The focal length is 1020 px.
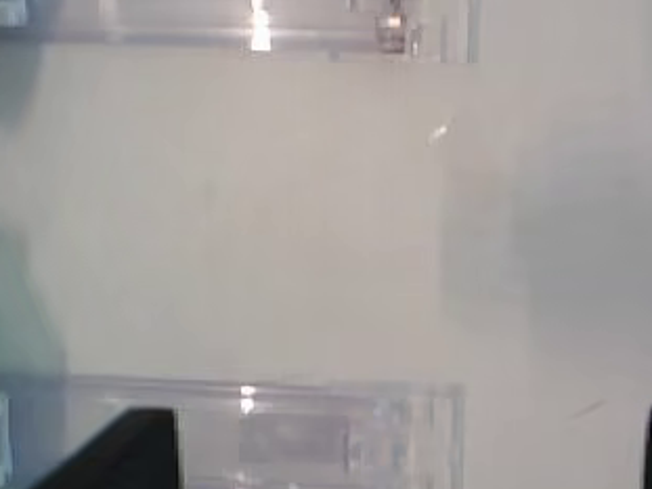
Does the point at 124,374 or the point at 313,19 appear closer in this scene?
the point at 313,19

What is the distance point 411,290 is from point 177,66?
0.087 m

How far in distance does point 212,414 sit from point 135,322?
0.111ft

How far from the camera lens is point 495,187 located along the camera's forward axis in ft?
0.878

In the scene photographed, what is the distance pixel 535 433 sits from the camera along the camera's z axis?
0.276 metres

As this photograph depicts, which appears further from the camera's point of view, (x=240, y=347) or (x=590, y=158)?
(x=240, y=347)

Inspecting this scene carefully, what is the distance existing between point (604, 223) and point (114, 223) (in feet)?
0.438

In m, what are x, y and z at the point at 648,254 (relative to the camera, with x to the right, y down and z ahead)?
(0.085, 0.003, 0.263)

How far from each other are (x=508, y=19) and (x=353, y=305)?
0.086 m

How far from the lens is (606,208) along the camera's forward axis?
0.863 ft

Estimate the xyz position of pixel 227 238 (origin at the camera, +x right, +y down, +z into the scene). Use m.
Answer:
(-0.027, -0.002, 0.283)

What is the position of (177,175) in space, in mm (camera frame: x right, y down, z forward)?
(-40, -19, 283)

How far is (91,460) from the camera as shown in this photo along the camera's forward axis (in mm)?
104

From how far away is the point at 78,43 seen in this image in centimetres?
28.2

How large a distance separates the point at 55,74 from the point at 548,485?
175mm

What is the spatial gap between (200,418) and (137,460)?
191 millimetres

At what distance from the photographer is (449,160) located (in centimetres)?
26.9

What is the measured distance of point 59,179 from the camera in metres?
0.289

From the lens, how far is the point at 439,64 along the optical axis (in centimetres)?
26.5

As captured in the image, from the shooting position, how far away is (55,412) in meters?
0.300
